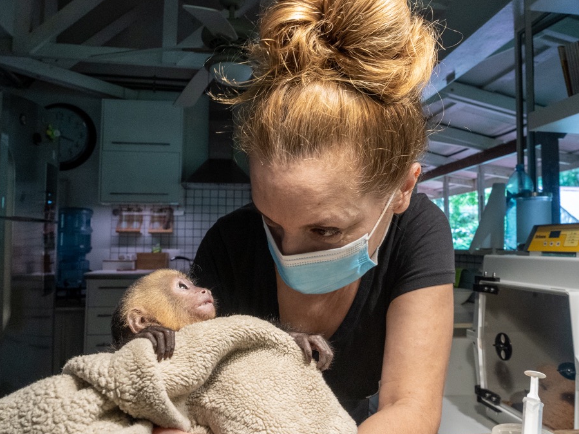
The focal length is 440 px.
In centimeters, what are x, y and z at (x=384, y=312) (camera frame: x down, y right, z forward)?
(21, 21, 96)

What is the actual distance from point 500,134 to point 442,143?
2.18ft

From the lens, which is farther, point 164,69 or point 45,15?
point 164,69

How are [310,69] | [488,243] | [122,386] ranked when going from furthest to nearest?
[488,243] > [310,69] > [122,386]

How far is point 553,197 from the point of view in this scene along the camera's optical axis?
2.14m

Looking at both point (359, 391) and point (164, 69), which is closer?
point (359, 391)

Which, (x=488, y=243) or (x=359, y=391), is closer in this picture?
(x=359, y=391)

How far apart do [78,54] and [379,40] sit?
4030 millimetres

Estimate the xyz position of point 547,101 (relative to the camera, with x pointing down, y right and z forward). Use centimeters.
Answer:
(-90, 200, 347)

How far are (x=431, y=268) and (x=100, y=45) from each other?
4.94 m

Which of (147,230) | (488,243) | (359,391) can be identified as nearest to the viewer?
(359,391)

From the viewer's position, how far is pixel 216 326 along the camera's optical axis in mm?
564

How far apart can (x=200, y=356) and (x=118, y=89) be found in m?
5.28

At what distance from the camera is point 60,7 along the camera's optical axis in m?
4.48

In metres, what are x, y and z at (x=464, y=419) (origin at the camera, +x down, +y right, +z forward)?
(0.68, 0.58, 1.49)

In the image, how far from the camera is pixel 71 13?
369cm

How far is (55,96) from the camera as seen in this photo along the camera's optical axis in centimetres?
526

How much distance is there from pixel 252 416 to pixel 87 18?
4827 millimetres

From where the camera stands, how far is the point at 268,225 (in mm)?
870

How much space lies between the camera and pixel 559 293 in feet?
3.70

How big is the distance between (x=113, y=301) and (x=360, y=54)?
158 inches

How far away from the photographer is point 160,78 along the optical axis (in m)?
5.25

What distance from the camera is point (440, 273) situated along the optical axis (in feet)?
2.77
